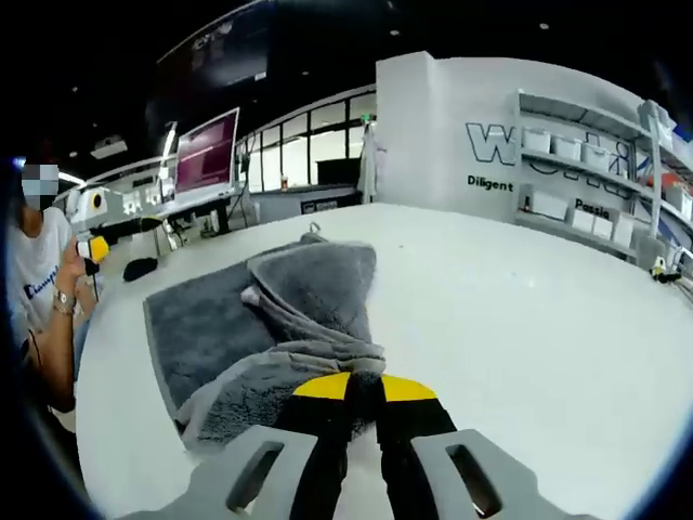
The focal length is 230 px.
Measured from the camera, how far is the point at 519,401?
117mm

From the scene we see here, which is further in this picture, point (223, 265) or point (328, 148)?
point (328, 148)

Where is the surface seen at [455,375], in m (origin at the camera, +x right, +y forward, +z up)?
(0.075, 0.153, -0.081)

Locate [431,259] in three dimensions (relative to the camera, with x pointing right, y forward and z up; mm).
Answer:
(127, 387, 19)

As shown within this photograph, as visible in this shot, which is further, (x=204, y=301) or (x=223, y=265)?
(x=223, y=265)

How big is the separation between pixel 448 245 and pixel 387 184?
2386 millimetres

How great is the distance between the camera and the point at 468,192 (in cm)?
226.0

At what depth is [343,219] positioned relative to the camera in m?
0.720

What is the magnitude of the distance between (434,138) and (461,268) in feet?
8.094

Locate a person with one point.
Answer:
(39,282)

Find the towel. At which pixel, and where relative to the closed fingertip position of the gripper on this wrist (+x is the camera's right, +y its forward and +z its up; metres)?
(271, 325), offset (-0.087, 0.058, 0.007)

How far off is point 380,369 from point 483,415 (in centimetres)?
8.5

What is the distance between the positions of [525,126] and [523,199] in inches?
33.96

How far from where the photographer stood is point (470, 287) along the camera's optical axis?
287 mm

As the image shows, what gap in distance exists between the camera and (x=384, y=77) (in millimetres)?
2104

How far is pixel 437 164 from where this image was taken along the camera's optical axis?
230.8cm

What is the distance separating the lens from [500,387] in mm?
134

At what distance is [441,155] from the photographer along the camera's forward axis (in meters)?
2.264

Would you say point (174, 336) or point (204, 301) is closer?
point (174, 336)
